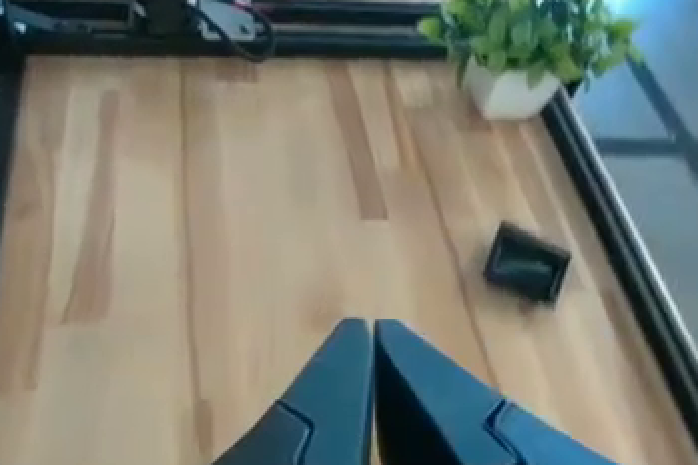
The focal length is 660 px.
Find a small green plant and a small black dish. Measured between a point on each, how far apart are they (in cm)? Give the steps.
Small green plant: pixel (534, 29), depth ≈ 52.9 cm
Small black dish: pixel (524, 269), depth ≈ 52.2 cm
Difference across the image ≈ 19.6 cm
Depth difference = 52.9 - 52.2 = 0.7 cm
Straight-line distance = √(difference across the image² + depth difference²) = √(19.6² + 0.7²) = 19.6 cm
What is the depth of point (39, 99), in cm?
56.5
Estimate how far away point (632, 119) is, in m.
2.003
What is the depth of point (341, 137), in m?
0.592
